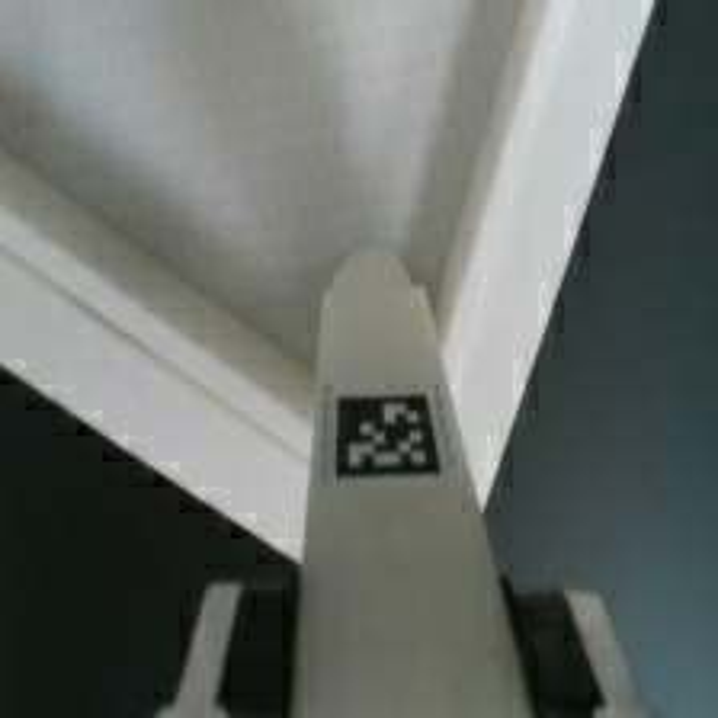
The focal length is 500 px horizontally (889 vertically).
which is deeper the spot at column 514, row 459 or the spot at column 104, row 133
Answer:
That would be the spot at column 514, row 459.
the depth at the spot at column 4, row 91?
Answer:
It's about 16.8 cm away.
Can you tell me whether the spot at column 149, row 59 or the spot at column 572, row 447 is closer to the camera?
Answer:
The spot at column 149, row 59, it seems.
